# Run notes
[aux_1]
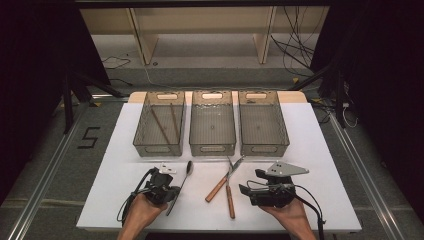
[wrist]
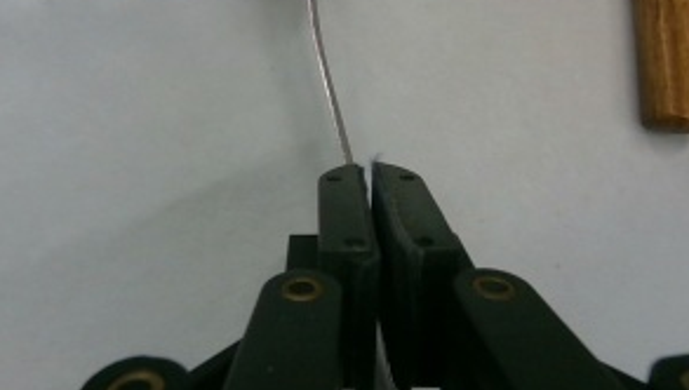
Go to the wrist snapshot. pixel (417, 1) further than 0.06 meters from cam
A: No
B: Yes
B: Yes
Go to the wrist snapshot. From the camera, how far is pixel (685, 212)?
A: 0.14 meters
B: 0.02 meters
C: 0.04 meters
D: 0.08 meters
A: 0.14 meters
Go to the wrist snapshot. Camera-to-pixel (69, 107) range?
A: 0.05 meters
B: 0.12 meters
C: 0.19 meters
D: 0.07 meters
B: 0.12 meters
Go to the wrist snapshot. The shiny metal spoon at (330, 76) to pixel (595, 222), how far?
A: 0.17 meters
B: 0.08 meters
B: 0.08 meters
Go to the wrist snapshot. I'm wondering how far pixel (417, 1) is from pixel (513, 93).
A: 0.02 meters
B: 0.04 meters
B: 0.04 meters
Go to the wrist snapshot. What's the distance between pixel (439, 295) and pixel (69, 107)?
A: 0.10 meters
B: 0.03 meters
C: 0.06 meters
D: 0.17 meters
A: 0.10 meters
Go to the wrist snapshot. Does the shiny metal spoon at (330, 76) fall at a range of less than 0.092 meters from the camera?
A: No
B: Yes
A: No
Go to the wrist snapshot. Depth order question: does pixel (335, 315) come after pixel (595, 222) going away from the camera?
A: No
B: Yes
A: No
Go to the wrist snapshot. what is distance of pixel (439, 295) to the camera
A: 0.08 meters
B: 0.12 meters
A: 0.08 meters
